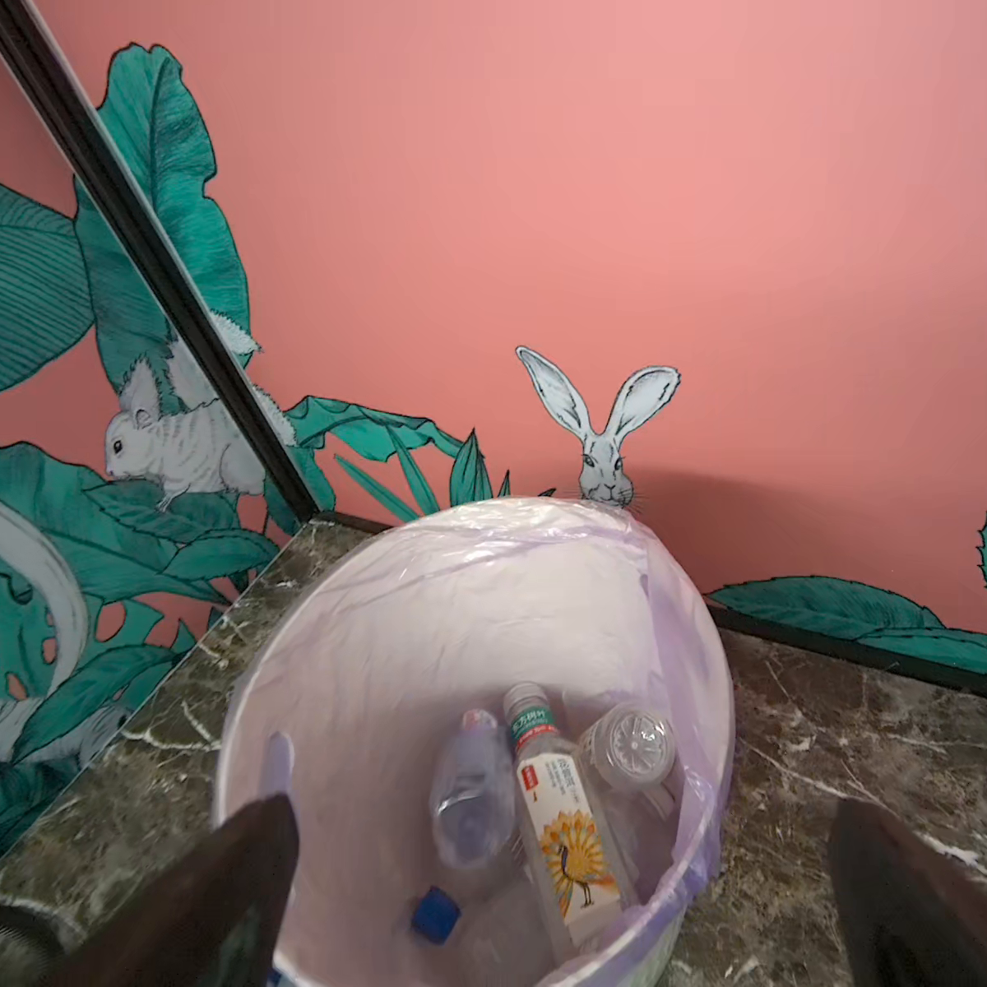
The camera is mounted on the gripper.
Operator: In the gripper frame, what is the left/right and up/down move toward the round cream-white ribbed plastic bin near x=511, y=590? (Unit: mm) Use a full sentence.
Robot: To center the round cream-white ribbed plastic bin near x=511, y=590 on the tool axis, the gripper moves 31 mm to the left and 157 mm down.
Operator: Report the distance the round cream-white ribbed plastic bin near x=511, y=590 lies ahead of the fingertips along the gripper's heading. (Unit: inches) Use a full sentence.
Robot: Along where the gripper points, the separation between its tips and the round cream-white ribbed plastic bin near x=511, y=590 is 11.6 in.
